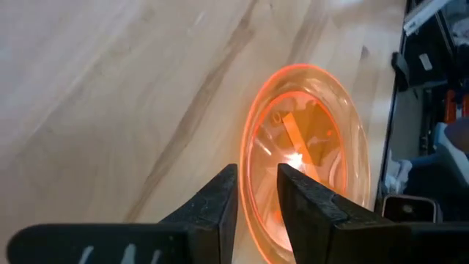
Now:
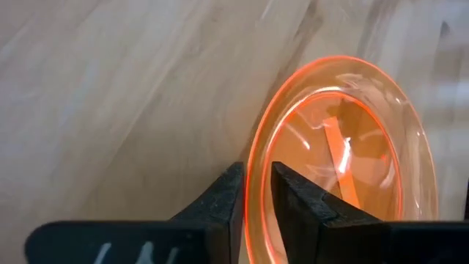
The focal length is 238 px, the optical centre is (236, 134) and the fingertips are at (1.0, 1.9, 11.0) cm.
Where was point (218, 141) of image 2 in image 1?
[142, 136]
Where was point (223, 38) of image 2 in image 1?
[153, 39]
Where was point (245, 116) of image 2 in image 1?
[171, 115]
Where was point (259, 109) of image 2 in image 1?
[187, 108]
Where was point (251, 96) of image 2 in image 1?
[179, 96]
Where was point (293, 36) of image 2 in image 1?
[225, 44]
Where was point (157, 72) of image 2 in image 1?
[80, 65]
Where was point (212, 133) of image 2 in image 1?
[137, 129]
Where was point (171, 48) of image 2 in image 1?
[98, 43]
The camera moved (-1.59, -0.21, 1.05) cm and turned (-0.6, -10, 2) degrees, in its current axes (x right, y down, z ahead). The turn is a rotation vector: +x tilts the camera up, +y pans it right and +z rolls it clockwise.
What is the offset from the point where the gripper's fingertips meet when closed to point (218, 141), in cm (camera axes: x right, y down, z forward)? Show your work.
Same point in image 1: (142, 136)
Lens distortion: small
Corrected for the turn = (142, 136) rotated by (0.6, 10, -2) degrees = (187, 136)
Shift in x = 187 - 218 = -31 px
Pixels from centre = 187 - 236 = -49 px
Depth = (focal length * move right - pixels from centre * move ahead) / shift = (238 * (-1.59) - (-49) * 1.05) / (-31) = (-378.42 - (-51.45)) / (-31) = -326.97 / (-31) = 10.5 cm
Right of the camera = (x - centre x) * depth / focal length = (218 - 236) * 10.5 / 238 = -0.8 cm
Down from the camera = (y - centre y) * depth / focal length = (141 - 134) * 10.5 / 238 = 0.3 cm
Offset = (right, down, depth) - fingertips = (-0.8, 0.3, 10.5) - (1.0, 1.9, 11.0) = (-1.8, -1.6, -0.5) cm
If I closed now, would that point be between the fingertips? maybe
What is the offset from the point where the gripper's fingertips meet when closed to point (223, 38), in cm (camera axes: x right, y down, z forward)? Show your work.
Same point in image 1: (153, 39)
Lens distortion: small
Corrected for the turn = (153, 39) rotated by (0.6, 10, -2) degrees = (194, 43)
Shift in x = 194 - 223 = -29 px
Pixels from centre = 194 - 236 = -42 px
Depth = (focal length * move right - pixels from centre * move ahead) / shift = (238 * (-1.59) - (-42) * 1.05) / (-29) = (-378.42 - (-44.1)) / (-29) = -334.32 / (-29) = 11.5 cm
Right of the camera = (x - centre x) * depth / focal length = (223 - 236) * 11.5 / 238 = -0.6 cm
Down from the camera = (y - centre y) * depth / focal length = (38 - 134) * 11.5 / 238 = -4.6 cm
Offset = (right, down, depth) - fingertips = (-0.6, -4.6, 11.5) - (1.0, 1.9, 11.0) = (-1.6, -6.5, 0.5) cm
If I closed now, would that point be between the fingertips? no
